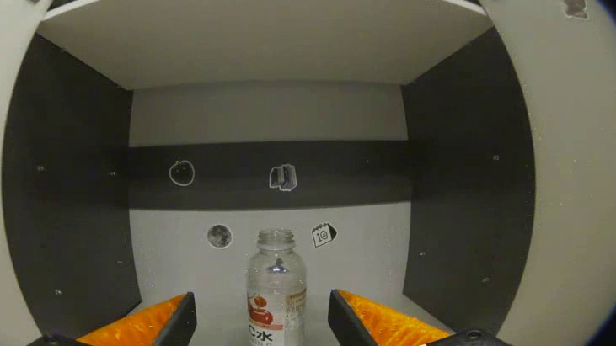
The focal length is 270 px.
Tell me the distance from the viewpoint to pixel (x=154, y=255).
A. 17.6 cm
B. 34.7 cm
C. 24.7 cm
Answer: B
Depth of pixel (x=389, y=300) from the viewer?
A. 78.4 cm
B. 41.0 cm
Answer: B
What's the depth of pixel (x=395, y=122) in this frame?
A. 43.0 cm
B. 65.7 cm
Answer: A
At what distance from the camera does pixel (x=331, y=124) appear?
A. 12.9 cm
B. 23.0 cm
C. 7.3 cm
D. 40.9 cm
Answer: D
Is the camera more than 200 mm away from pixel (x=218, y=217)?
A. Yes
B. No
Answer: A
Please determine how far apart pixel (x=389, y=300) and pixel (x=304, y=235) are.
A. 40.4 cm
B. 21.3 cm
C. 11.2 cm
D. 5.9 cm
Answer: B
